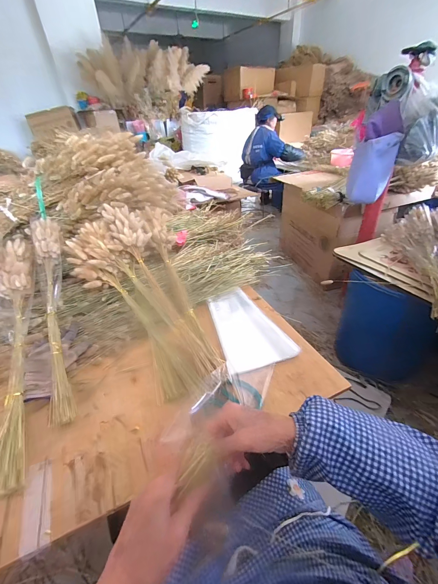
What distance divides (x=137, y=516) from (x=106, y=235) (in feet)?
2.132

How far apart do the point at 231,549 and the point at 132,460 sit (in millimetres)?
203

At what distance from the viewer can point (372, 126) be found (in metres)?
1.073

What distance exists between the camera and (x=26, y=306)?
635mm

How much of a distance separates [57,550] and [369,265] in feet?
4.478

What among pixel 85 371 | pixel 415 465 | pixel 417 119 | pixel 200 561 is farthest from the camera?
pixel 417 119

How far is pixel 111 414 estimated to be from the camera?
0.498m

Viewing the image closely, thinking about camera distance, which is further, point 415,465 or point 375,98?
point 375,98

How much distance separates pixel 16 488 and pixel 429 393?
1.373m

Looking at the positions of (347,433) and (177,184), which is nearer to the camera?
(347,433)

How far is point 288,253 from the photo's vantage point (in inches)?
86.08

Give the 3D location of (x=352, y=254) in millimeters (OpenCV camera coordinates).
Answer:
(570, -158, 1111)

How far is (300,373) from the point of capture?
0.557 metres

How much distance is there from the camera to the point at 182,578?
37.4 centimetres

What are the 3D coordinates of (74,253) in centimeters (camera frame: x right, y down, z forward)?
(-41.3, -10.9, 74.1)

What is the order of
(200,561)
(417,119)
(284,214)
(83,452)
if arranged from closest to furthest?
(200,561) → (83,452) → (417,119) → (284,214)

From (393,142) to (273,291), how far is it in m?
1.029

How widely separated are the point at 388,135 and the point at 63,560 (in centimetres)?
178.4

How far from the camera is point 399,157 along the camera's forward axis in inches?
42.88

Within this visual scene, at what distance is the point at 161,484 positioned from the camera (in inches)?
10.89

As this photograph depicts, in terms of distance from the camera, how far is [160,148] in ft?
5.938

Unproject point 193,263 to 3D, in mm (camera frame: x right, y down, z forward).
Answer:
(-82, -91, 829)

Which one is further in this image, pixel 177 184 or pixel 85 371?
pixel 177 184
